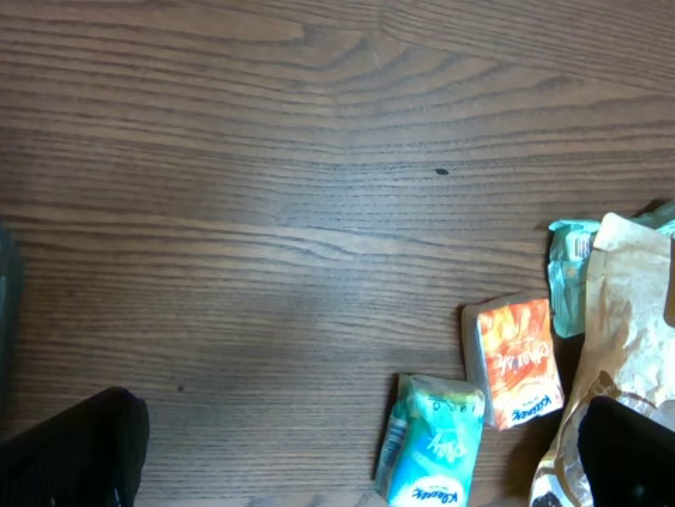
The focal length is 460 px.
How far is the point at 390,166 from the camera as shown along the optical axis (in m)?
0.285

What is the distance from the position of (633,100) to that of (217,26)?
0.289m

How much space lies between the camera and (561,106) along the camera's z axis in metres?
0.307

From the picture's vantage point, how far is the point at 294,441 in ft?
0.904

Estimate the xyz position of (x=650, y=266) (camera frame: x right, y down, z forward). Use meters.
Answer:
(0.190, 0.008, 0.266)

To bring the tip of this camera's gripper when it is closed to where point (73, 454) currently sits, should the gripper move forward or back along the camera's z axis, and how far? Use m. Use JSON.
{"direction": "back", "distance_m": 0.018}

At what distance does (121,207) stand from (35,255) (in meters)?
0.050

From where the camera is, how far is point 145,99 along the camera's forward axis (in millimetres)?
259

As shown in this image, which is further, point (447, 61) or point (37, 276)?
point (447, 61)

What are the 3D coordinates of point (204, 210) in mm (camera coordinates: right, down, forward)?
(-75, -24, 265)

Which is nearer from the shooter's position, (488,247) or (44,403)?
(44,403)

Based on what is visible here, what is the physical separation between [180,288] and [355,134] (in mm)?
137

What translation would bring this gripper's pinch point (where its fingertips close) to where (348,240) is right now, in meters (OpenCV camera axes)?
(0.003, -0.042, 0.185)

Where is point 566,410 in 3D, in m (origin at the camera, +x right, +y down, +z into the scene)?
(0.145, 0.100, 0.281)

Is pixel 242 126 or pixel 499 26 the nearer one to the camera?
pixel 242 126

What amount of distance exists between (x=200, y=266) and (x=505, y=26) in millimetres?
251

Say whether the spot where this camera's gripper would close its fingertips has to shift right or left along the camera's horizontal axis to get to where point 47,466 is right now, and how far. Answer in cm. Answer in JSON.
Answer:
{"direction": "left", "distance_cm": 4.8}

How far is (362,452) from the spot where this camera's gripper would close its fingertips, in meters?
0.209

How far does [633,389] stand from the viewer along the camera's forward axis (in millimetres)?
251

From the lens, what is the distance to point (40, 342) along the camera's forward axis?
0.821ft

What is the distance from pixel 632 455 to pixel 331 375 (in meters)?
0.214

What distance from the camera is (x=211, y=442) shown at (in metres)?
0.267

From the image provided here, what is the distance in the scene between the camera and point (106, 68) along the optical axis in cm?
25.5

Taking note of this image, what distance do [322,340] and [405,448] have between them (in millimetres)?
79

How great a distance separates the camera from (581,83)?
0.310 meters
